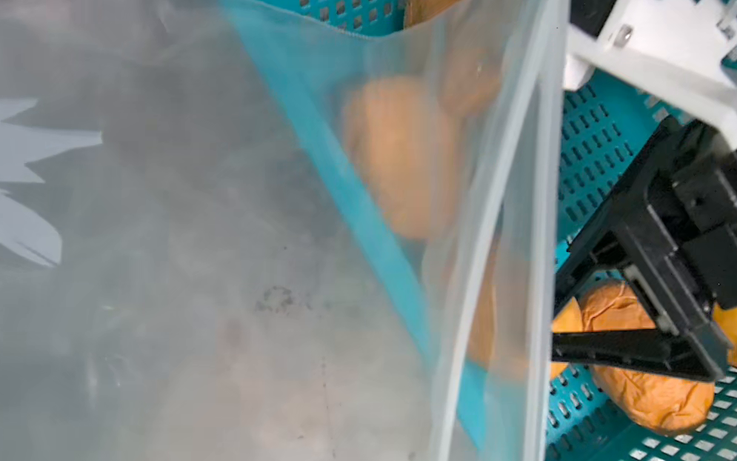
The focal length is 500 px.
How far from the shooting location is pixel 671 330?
16.7 cm

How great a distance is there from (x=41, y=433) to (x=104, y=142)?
6.01 inches

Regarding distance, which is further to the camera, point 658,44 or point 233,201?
point 233,201

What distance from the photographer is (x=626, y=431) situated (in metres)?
0.272

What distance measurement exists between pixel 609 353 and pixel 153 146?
0.889ft

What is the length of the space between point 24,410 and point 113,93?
0.565 ft

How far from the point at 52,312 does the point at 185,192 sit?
9.1 centimetres

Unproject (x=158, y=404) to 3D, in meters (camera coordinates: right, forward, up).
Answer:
(-0.111, 0.272, -0.088)

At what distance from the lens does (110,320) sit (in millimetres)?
284

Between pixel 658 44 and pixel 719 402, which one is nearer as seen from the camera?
pixel 658 44

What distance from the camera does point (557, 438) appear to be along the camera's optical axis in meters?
0.273

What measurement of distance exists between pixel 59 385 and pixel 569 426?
0.282 meters

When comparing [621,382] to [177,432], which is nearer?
[621,382]

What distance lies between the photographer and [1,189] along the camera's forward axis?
11.86 inches

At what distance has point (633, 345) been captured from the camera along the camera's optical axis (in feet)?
0.620

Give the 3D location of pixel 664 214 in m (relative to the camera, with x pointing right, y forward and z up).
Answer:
(0.101, 0.160, 0.005)

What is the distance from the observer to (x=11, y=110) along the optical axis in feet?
1.032

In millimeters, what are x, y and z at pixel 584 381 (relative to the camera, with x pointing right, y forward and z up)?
(132, 282, -86)

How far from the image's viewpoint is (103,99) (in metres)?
0.321

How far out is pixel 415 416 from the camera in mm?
277

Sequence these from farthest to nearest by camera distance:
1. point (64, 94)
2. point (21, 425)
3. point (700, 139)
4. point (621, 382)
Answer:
point (64, 94) > point (21, 425) > point (621, 382) > point (700, 139)

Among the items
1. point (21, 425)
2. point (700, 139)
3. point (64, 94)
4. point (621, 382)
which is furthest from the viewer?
point (64, 94)

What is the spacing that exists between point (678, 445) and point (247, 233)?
0.266m
